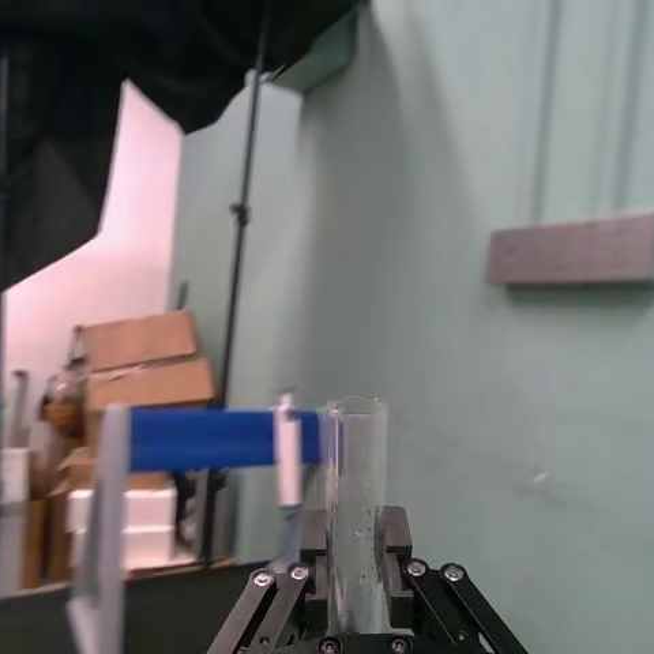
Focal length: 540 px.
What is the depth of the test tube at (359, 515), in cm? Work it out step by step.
Real size ≈ 1.5 cm
Edge pixels: (327, 515), (379, 515)
Size in the image = 379 - 327 = 52 px
Distance = focal length · real size / size in the image = 540 · 1.5 / 52 = 15.6 cm
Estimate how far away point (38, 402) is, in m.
2.425
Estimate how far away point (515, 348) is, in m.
0.858
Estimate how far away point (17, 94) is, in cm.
107.3
